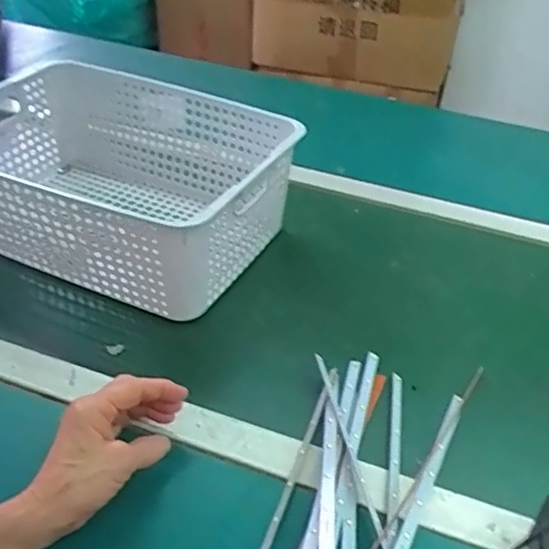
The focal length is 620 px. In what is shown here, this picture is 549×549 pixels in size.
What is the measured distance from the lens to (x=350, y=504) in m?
0.456

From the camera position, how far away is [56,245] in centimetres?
63.9

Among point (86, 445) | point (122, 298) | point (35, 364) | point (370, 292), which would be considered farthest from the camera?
point (370, 292)

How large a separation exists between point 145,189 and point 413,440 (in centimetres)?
47.1

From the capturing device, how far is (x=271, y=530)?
43.2cm

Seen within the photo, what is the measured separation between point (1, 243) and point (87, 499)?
376 mm

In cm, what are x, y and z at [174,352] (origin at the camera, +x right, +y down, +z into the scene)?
(-9.8, 7.7, 60.5)

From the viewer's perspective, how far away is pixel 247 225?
0.652 metres

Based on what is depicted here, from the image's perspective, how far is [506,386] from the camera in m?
0.596

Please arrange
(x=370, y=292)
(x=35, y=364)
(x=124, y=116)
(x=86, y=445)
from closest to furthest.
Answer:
(x=86, y=445), (x=35, y=364), (x=370, y=292), (x=124, y=116)

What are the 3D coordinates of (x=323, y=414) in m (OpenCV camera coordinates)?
(0.042, 0.119, 0.521)

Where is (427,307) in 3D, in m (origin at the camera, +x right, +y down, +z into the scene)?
(0.172, 0.038, 0.702)

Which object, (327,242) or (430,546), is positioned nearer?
(430,546)

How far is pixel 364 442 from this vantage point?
50.6cm

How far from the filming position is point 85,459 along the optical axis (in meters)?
0.414

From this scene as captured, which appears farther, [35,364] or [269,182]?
[269,182]

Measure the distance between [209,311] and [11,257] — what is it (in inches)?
9.43

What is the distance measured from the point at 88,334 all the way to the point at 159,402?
0.158 m

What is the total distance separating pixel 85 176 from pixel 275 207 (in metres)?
0.297

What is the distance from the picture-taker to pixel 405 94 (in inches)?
82.46

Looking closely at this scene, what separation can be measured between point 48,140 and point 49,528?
53.3 centimetres

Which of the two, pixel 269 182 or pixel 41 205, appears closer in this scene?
pixel 41 205

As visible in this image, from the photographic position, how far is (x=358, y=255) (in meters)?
0.752
